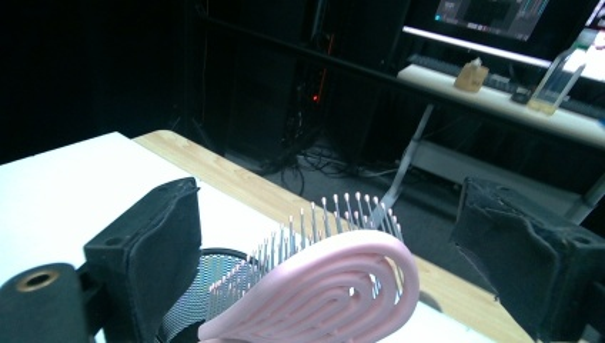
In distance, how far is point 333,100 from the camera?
1.93m

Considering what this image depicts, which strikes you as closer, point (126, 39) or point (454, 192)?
point (126, 39)

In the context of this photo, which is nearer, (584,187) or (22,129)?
(22,129)

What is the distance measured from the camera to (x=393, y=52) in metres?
1.40

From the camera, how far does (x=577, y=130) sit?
901 mm

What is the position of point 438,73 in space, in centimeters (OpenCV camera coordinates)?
(55.4, -39.5, 125.0)

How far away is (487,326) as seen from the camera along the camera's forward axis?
37.2 centimetres

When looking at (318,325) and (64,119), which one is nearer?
(318,325)

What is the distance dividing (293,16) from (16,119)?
1.07 metres

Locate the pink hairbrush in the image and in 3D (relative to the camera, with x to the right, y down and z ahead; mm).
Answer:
(336, 286), at (13, 46, 123)

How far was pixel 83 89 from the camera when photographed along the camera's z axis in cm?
111.0

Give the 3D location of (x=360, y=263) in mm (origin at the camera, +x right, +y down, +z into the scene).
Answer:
(21, 34, 114)

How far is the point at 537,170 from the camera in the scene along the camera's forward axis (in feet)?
4.79

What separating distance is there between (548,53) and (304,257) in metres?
1.55

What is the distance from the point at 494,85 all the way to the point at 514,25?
0.835 ft

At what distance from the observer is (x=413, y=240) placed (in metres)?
1.46

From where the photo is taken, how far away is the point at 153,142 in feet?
1.84

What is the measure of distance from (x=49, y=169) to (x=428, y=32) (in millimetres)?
1434
